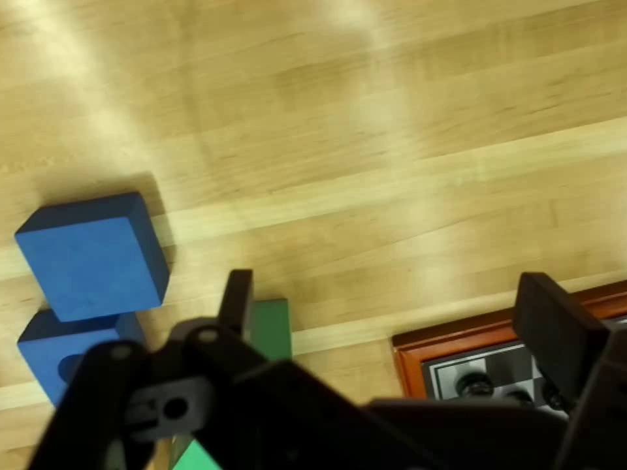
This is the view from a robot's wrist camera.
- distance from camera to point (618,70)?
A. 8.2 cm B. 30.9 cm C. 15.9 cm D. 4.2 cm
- B
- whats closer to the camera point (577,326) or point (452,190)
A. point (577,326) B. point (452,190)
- A
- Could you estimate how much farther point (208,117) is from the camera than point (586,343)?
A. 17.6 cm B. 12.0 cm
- A
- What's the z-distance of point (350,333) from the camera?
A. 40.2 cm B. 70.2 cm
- A
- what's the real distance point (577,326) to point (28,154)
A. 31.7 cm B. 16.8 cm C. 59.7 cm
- A
